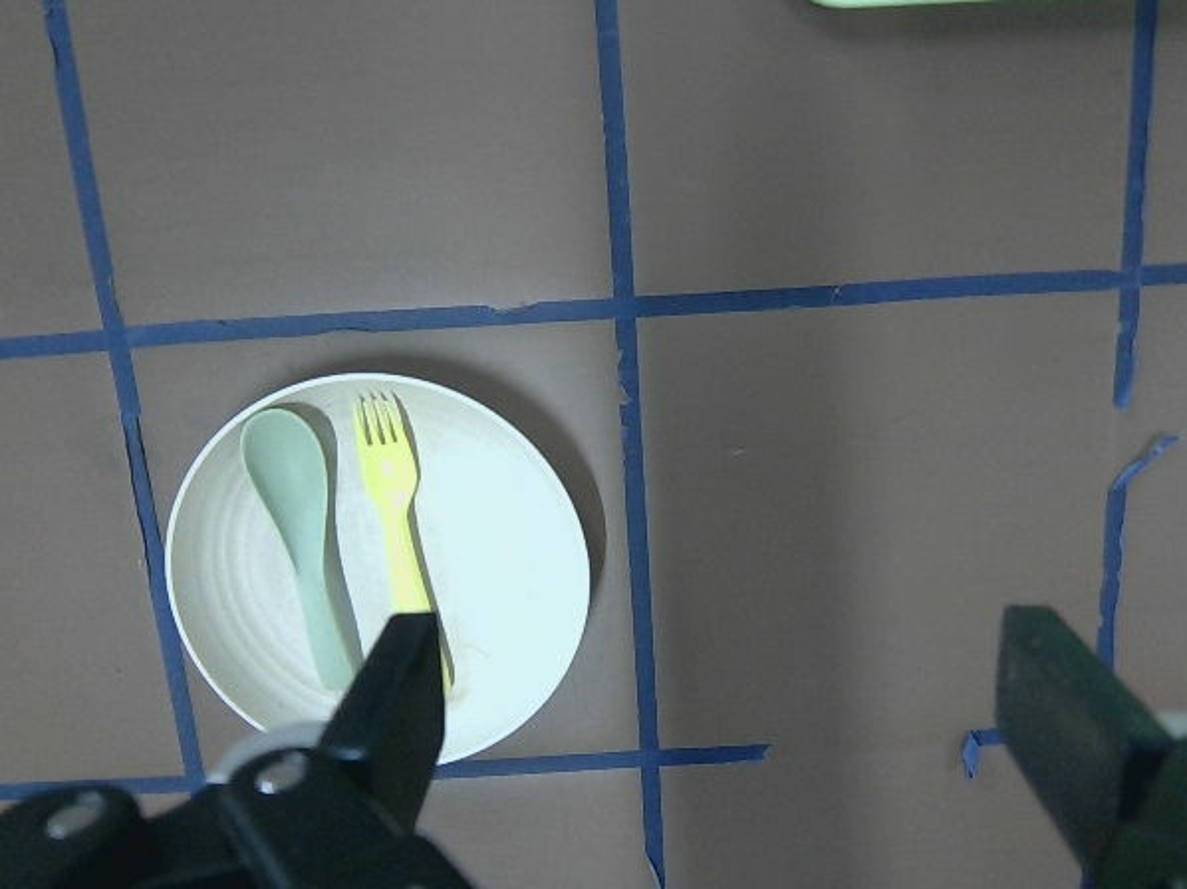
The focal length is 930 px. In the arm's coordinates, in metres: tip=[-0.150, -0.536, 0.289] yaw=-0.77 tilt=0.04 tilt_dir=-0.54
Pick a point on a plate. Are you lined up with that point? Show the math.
Plate: at (507, 560)
Spot straight below the gripper: (665, 372)
Gap right in the image: about -0.081 m
Gap up in the image: about -0.092 m
Image right, in the arm's axes = (cos(yaw), sin(yaw)) = (cos(-0.77), sin(-0.77)) = (0.718, -0.696)
Image up, in the arm's axes = (-sin(yaw), cos(yaw)) = (0.696, 0.718)
Move = gap right * image right + gap up * image up = -0.081 * (0.718, -0.696) + (-0.092) * (0.696, 0.718) = (-0.122, -0.010) m
Target = tip + move = (-0.150, -0.536) + (-0.122, -0.010) = (-0.272, -0.546) m
Length of the move = sqrt((-0.122)^2 + (-0.010)^2) = 0.122 m
Lined up (within 0.02 m)? 0.122 >= 0.02, so no
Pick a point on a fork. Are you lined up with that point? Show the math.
Fork: at (403, 532)
Spot straight below the gripper: (665, 372)
Gap right in the image: about -0.128 m
Gap up in the image: about -0.074 m
Image right, in the arm's axes = (cos(yaw), sin(yaw)) = (cos(-0.77), sin(-0.77)) = (0.718, -0.696)
Image up, in the arm's axes = (-sin(yaw), cos(yaw)) = (0.696, 0.718)
Move = gap right * image right + gap up * image up = -0.128 * (0.718, -0.696) + (-0.074) * (0.696, 0.718) = (-0.143, 0.036) m
Target = tip + move = (-0.150, -0.536) + (-0.143, 0.036) = (-0.293, -0.500) m
Length of the move = sqrt((-0.143)^2 + 0.036^2) = 0.147 m
Lined up (within 0.02 m)? 0.147 >= 0.02, so no
